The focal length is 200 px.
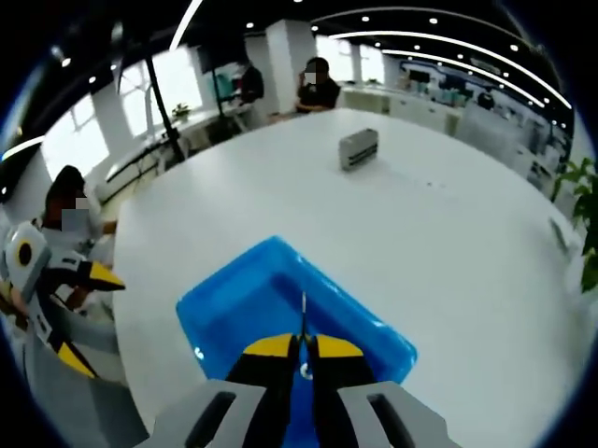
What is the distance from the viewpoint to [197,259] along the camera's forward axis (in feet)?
0.84

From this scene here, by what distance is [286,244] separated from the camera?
0.596 ft

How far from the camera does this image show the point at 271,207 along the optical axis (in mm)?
318

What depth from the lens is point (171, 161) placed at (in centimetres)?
172.9

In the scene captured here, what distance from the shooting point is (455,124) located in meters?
1.61

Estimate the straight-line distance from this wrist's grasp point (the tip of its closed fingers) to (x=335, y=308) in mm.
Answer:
42

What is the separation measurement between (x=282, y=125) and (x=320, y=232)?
24.62 inches

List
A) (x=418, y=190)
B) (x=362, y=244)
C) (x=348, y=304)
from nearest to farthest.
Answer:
(x=348, y=304) → (x=362, y=244) → (x=418, y=190)

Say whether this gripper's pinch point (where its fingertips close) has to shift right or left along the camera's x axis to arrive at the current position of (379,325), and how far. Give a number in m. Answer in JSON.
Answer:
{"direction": "right", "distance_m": 0.051}

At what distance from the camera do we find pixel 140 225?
0.34 metres

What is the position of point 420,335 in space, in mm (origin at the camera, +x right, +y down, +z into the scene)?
(119, 98, 155)

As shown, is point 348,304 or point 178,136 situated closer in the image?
point 348,304

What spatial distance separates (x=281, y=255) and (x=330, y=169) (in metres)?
0.26

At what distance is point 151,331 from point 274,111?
4453 millimetres

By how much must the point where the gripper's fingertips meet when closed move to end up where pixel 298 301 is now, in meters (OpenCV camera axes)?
(-0.007, 0.003, 0.069)

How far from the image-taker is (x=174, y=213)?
0.35 metres

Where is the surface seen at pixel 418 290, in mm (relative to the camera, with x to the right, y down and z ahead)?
(130, 59, 190)

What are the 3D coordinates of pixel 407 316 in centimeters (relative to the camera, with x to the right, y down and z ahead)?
(10.9, 8.1, 17.2)

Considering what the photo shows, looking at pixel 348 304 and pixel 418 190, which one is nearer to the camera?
pixel 348 304

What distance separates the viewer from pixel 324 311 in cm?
17.9

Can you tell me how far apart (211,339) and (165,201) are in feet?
1.23

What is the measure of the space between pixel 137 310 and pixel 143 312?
0.01 meters

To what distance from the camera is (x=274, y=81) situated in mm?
3092

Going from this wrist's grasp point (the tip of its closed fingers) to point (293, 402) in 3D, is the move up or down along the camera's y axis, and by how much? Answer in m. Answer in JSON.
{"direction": "down", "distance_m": 0.077}

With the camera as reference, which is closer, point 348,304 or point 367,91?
point 348,304

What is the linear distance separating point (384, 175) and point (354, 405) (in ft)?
1.30

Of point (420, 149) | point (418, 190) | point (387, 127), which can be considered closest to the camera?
point (418, 190)
